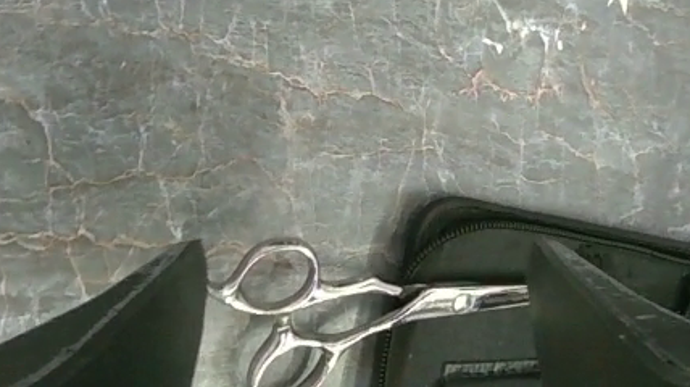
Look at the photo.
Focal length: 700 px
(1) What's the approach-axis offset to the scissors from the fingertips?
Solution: approximately 37 millimeters
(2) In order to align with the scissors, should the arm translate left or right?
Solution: right
